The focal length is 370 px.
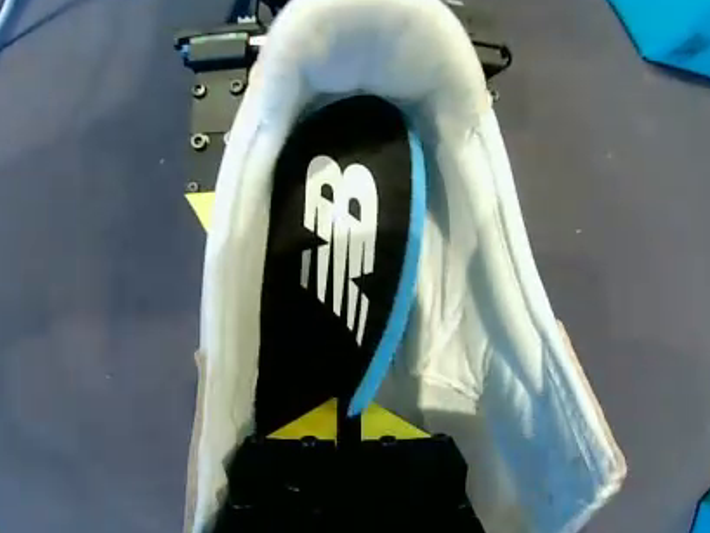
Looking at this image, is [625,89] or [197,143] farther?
[625,89]

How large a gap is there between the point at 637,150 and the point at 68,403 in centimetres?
39.7

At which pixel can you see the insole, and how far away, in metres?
[330, 256], 0.100 metres

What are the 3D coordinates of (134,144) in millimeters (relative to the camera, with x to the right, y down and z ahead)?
(-122, -67, 168)

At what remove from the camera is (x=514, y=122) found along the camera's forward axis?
0.18 meters

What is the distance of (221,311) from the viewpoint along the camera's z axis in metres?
0.08

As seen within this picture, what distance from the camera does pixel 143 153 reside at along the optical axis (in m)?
0.17

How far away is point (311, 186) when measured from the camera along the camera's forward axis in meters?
0.10

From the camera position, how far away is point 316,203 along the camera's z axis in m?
0.10

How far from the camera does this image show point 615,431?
17.0cm

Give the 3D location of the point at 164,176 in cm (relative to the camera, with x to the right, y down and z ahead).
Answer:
(-9.9, -4.7, 16.7)

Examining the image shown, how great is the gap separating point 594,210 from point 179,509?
292mm

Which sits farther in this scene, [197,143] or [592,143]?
[592,143]

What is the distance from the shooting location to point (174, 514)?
15.1 centimetres

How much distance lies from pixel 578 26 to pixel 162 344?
34.7cm

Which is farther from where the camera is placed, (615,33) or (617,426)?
(615,33)

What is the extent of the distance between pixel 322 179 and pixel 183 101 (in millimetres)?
132

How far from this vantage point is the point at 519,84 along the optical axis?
0.605 feet
